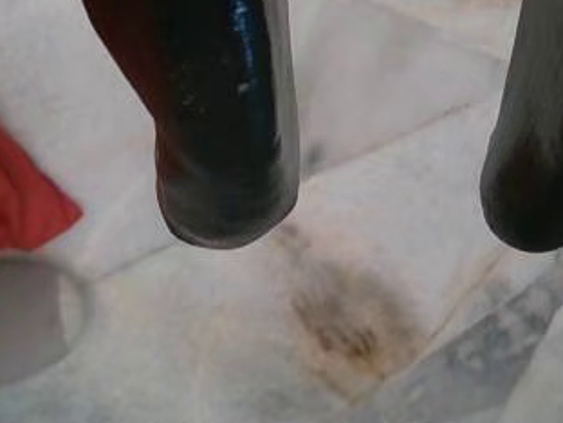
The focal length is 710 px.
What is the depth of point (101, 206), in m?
0.599
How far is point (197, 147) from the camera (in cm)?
7.0
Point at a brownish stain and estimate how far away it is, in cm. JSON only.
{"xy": [359, 331], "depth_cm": 73.9}
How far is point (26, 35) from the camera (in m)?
0.533
